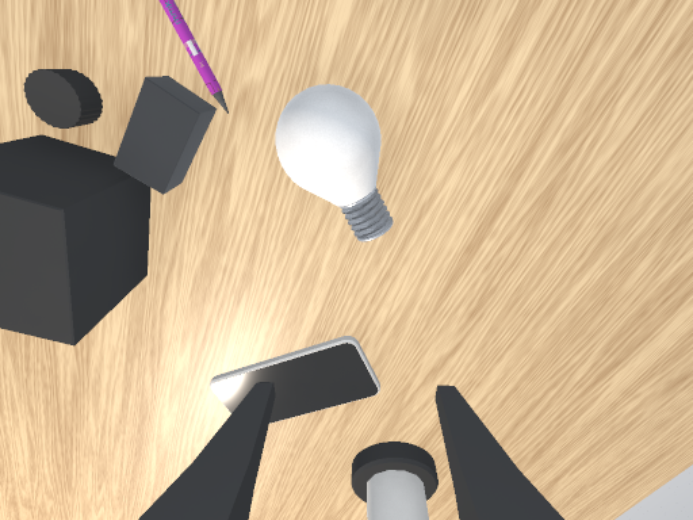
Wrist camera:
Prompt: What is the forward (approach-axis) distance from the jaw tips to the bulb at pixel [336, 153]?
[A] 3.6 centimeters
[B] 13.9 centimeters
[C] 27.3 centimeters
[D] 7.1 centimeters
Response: [D]

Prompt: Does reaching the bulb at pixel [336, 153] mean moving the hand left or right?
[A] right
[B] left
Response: [B]

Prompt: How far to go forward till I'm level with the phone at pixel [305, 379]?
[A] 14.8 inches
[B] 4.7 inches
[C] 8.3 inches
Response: [B]

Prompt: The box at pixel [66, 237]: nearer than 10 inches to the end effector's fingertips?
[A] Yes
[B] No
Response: [A]

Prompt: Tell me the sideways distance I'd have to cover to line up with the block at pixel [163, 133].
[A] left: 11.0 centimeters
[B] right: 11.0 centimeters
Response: [A]

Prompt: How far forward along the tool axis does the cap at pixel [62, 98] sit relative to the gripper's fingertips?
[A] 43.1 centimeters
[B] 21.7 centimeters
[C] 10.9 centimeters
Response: [C]

